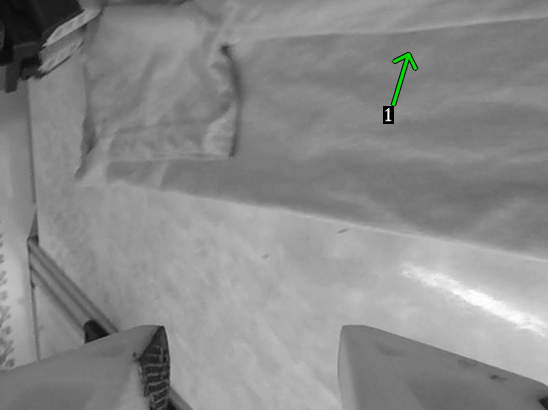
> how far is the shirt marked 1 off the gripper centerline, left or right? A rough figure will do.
That's 68 millimeters right.
